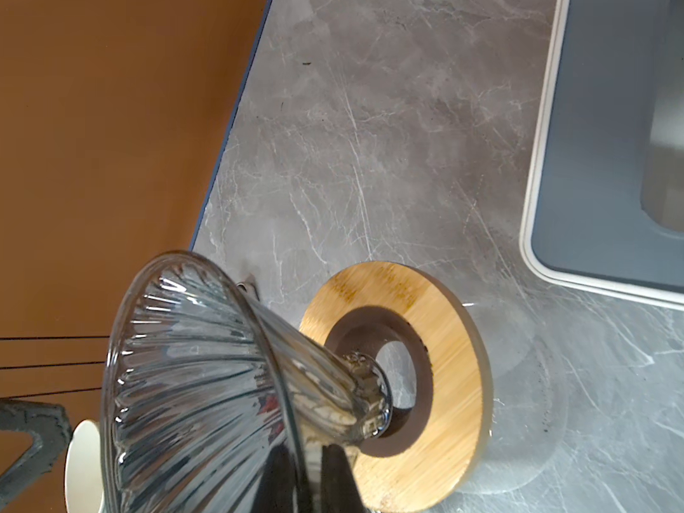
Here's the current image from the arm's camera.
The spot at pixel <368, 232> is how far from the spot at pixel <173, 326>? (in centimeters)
22.5 centimeters
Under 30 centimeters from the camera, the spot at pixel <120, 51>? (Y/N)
N
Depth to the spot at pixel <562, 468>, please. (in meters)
0.259 meters
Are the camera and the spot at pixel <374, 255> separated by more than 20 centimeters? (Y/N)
Y
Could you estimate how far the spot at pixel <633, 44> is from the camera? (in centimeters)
20.2 centimeters
